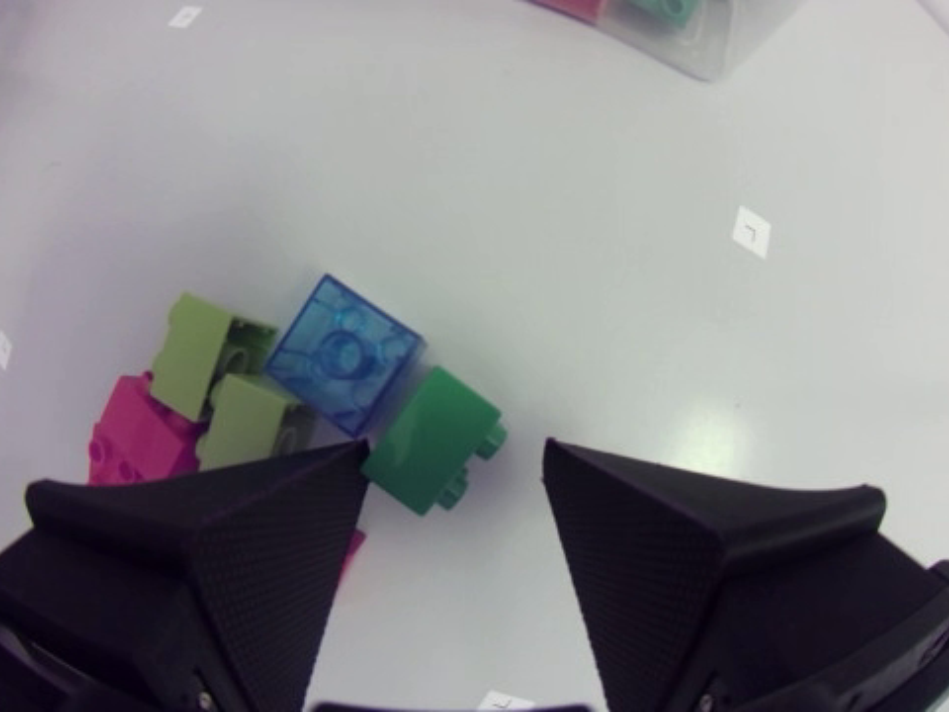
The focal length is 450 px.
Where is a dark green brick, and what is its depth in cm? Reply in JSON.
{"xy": [437, 440], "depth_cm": 10.8}
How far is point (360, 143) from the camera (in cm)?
14.3
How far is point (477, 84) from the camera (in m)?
0.14
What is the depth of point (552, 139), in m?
0.14
